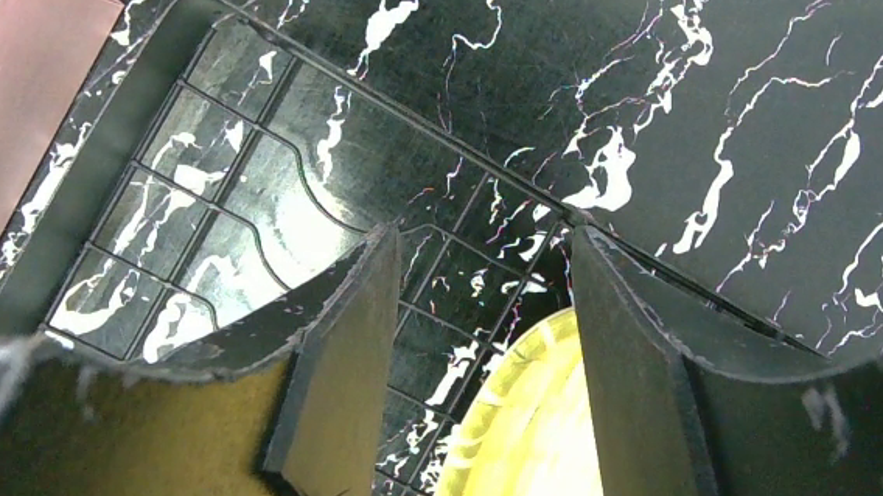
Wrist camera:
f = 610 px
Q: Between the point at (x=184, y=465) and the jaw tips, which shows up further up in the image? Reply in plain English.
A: In the image, the jaw tips appear further up.
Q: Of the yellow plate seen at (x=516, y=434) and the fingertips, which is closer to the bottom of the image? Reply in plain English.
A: The yellow plate seen at (x=516, y=434) is nearer the bottom of the image than the fingertips.
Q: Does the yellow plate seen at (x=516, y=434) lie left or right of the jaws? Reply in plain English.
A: Relative to the end effector, the yellow plate seen at (x=516, y=434) falls on the right.
